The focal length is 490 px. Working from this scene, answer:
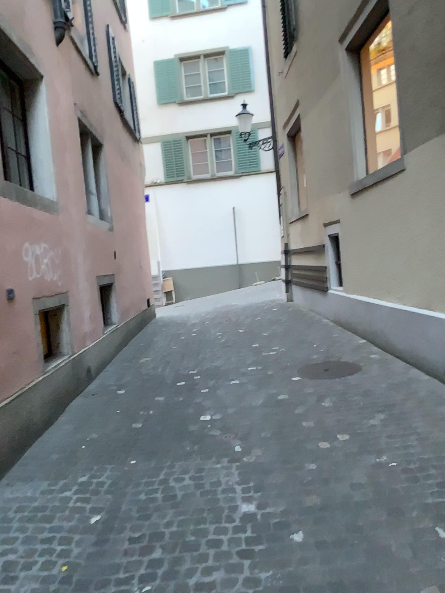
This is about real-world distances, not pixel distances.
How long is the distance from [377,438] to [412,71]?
323 centimetres

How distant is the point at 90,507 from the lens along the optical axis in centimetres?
288

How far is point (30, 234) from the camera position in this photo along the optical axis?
13.6 ft

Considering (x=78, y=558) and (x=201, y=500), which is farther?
(x=201, y=500)

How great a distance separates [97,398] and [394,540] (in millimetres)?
3318

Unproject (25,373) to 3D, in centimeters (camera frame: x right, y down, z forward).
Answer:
(-153, 65, 384)

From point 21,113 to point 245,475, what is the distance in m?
3.53

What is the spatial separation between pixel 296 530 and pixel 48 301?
121 inches

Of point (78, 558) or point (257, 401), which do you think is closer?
point (78, 558)

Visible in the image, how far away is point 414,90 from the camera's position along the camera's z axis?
452cm

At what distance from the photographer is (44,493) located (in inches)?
119

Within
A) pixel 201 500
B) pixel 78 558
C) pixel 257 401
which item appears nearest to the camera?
pixel 78 558

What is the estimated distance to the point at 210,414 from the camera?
169 inches

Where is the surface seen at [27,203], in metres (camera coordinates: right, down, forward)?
(-1.64, -0.73, 4.18)

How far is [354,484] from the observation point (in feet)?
9.31

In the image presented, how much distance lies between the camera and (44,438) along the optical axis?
12.9 feet

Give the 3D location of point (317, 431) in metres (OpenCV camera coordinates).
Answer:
(0.71, 1.05, 3.66)

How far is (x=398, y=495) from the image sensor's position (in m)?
2.66

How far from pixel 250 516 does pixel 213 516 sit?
20 centimetres

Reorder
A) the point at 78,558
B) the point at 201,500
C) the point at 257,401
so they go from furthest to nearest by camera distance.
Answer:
the point at 257,401, the point at 201,500, the point at 78,558

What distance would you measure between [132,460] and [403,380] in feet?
8.77

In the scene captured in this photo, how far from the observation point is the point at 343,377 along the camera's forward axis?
487 centimetres
